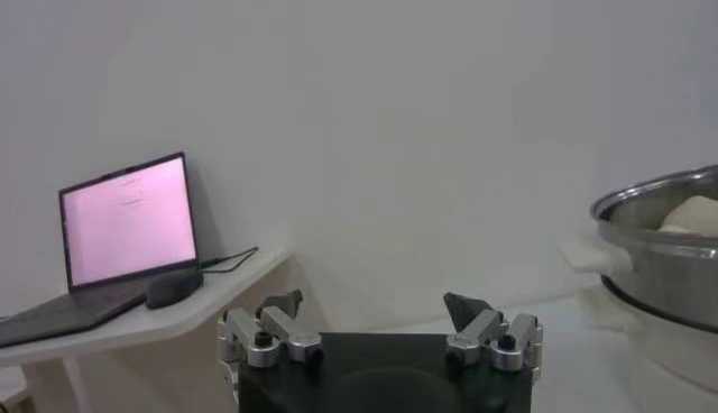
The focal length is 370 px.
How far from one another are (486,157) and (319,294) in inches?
16.91

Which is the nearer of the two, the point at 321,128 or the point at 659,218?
the point at 659,218

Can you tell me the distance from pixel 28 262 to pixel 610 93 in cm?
133.9

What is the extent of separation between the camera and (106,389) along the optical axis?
941 millimetres

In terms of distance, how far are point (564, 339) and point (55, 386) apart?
39.71 inches

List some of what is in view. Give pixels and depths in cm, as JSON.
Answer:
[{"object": "laptop", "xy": [121, 221], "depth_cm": 80.0}]

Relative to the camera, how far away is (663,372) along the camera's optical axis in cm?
32.4

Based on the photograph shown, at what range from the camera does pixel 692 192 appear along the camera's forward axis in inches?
16.48

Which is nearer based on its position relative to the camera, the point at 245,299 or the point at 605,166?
the point at 605,166

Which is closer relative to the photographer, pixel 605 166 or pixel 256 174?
pixel 605 166

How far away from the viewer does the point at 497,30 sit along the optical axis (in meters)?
0.63

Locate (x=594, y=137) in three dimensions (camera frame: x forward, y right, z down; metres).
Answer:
(0.620, 0.395, -0.119)

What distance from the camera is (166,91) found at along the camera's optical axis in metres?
0.78

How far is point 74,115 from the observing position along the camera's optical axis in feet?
2.75

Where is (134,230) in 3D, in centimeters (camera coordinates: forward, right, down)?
(79.0, -48.9, 4.8)

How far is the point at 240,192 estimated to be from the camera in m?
0.78

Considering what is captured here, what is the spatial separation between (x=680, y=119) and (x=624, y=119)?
0.08 metres

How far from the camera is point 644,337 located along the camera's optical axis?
33.0cm
